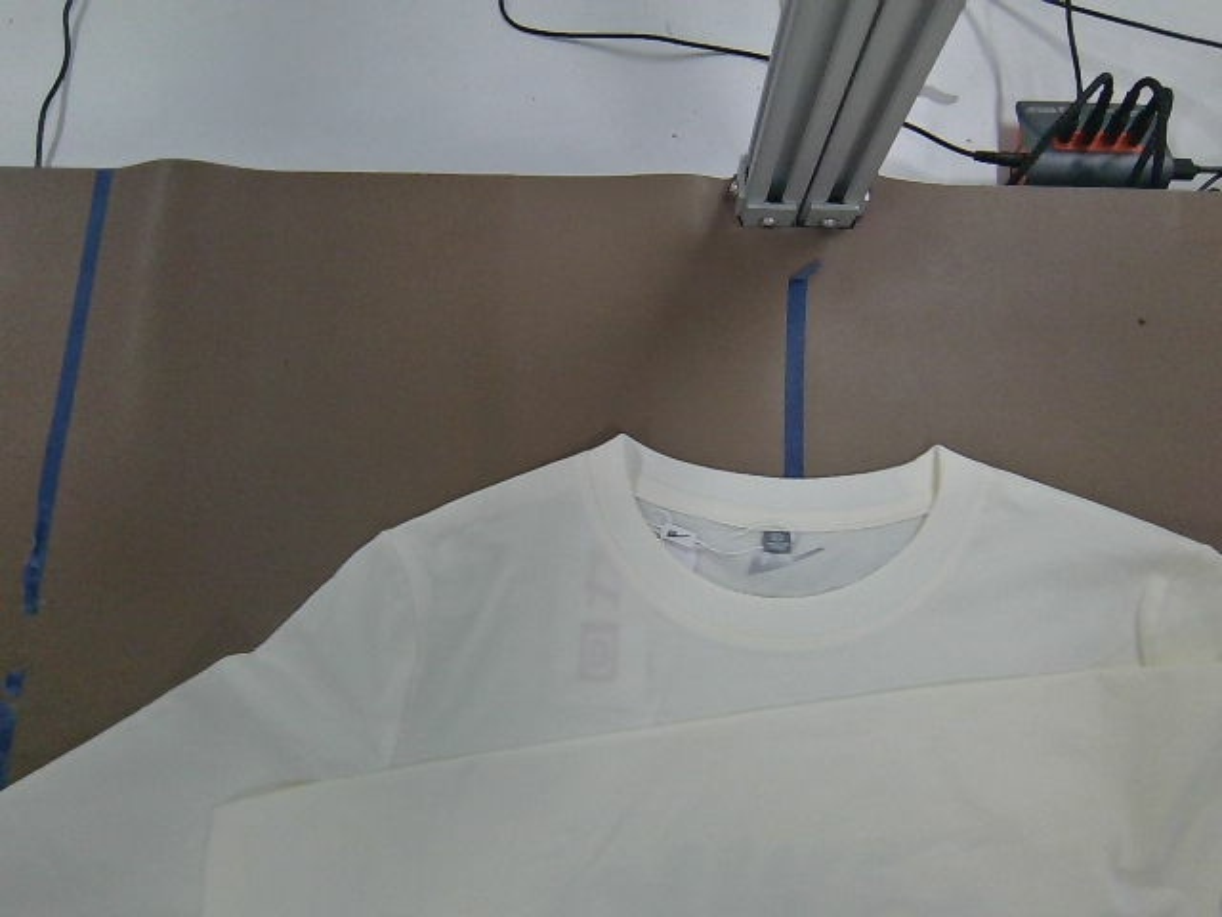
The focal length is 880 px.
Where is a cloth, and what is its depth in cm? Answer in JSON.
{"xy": [625, 587], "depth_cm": 45.1}
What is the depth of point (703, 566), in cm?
45.3
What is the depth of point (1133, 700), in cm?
43.4
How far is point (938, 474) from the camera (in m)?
0.460
